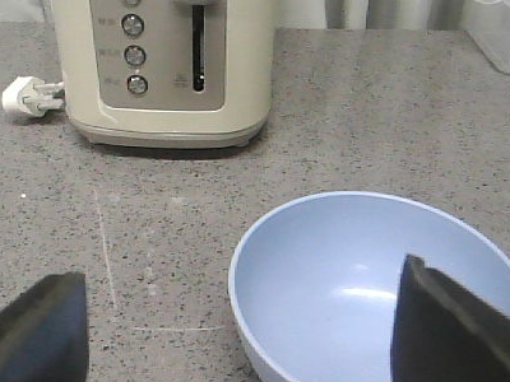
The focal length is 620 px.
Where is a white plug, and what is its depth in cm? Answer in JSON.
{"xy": [27, 97], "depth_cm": 47.2}
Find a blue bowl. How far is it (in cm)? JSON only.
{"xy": [316, 266], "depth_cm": 33.8}
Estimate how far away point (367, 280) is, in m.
0.340
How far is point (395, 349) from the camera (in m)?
0.108
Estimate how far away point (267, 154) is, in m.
0.461
